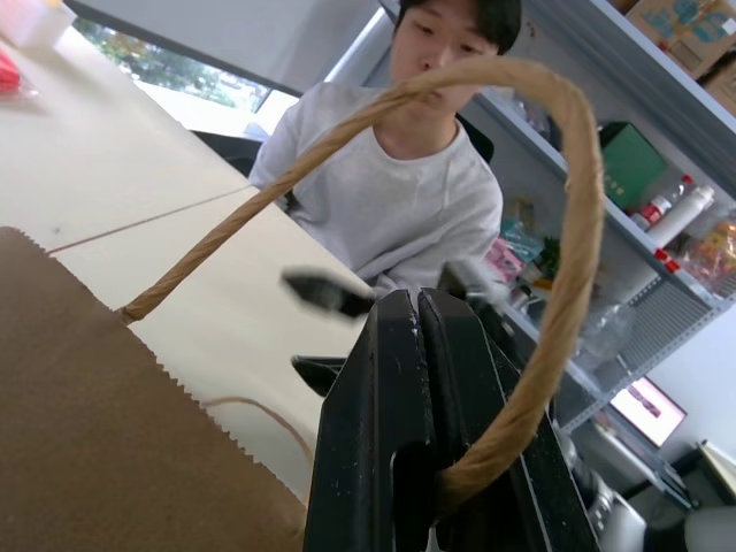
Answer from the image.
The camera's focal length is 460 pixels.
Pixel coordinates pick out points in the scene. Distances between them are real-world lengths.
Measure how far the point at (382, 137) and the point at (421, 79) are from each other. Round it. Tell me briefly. My estimate is 71cm.
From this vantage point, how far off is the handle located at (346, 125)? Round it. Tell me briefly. The depth is 12cm.
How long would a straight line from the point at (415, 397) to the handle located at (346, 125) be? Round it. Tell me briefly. Approximately 8cm.
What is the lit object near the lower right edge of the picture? A screen
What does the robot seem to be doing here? Gripping a paper bag by its handle
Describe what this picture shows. A black gripper holds the twisted handle of a brown paper bag over a pale table, with a person in a white T-shirt sitting nearby and cluttered shelves behind.
